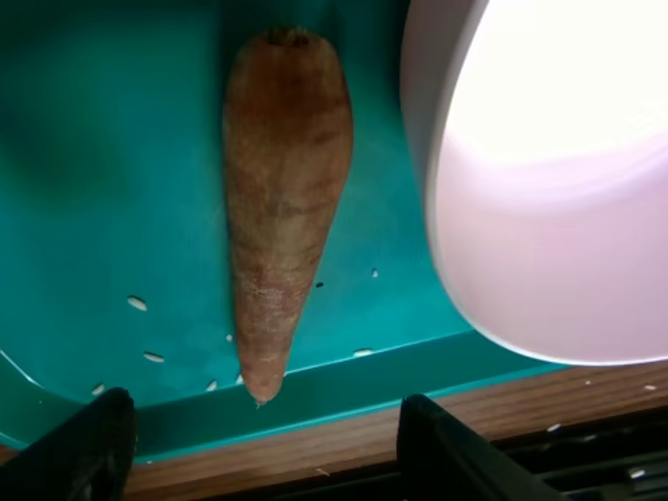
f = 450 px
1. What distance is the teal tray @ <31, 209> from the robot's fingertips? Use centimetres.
I estimate 7.8 centimetres.
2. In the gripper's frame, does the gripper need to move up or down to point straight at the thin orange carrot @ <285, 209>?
Move up.
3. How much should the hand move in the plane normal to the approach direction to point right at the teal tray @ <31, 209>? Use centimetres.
Shift 6.0 centimetres to the left and 3.1 centimetres up.
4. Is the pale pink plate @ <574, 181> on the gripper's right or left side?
Right for the pale pink plate @ <574, 181>.
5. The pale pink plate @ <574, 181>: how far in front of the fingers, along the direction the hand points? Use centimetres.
4.5 centimetres or so.
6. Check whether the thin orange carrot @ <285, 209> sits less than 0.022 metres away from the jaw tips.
nope
